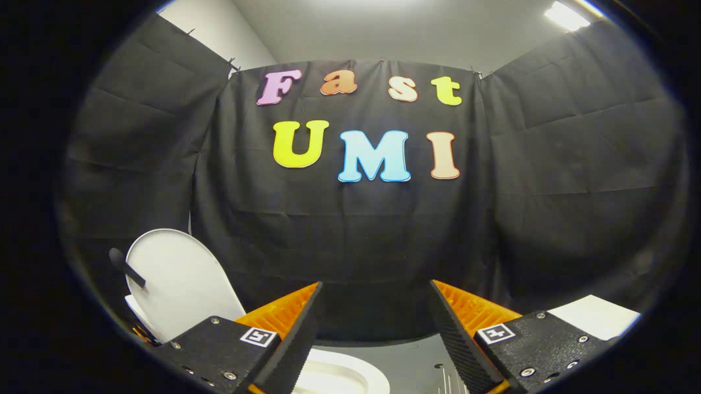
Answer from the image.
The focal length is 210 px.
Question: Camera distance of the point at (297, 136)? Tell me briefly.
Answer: In camera coordinates, the point at (297, 136) has a depth of 1.148 meters.

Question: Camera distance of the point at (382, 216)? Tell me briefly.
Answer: In camera coordinates, the point at (382, 216) has a depth of 1.016 meters.

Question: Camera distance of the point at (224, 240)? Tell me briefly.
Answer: In camera coordinates, the point at (224, 240) has a depth of 1.056 meters.

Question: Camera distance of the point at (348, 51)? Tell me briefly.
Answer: In camera coordinates, the point at (348, 51) has a depth of 2.202 meters.

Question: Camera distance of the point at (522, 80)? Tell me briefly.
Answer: In camera coordinates, the point at (522, 80) has a depth of 0.708 meters.

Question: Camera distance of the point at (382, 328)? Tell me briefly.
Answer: In camera coordinates, the point at (382, 328) has a depth of 0.946 meters.

